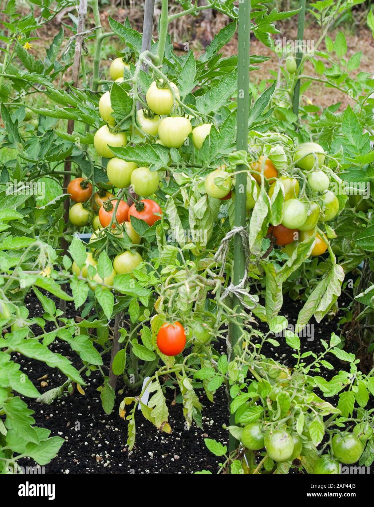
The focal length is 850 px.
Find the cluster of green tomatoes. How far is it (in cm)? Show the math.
Location: (295, 194)
Endpoints: (213, 171), (337, 212)
Size in pixels = sqrt((337 - 213)^2 + (212 - 171)^2) = 131 px
True size ≈ 22.7 cm
Distance from the camera = focal length * true size / size in pixels = 850 * 22.7 / 131 = 147.3 cm
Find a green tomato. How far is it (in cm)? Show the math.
Location: (161, 98)
Endpoints: (148, 105), (177, 88)
Size in pixels = sqrt((177 - 148)^2 + (105 - 88)^2) = 34 px
True size ≈ 6.3 cm
Distance from the camera = focal length * true size / size in pixels = 850 * 6.3 / 34 = 157.5 cm
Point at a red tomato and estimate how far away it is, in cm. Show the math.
Location: (171, 339)
Endpoints: (167, 355), (175, 322)
Size in pixels = sqrt((175 - 167)^2 + (355 - 322)^2) = 34 px
True size ≈ 5.9 cm
Distance from the camera = focal length * true size / size in pixels = 850 * 5.9 / 34 = 147.5 cm
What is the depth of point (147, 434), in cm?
192.7
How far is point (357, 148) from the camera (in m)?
1.799
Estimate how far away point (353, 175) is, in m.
1.808
